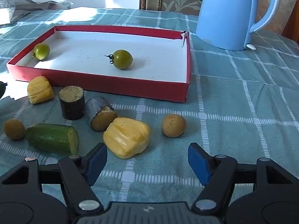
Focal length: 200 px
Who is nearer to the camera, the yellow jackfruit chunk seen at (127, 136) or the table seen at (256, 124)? the yellow jackfruit chunk
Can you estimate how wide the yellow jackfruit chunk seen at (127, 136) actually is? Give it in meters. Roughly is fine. around 0.05 metres
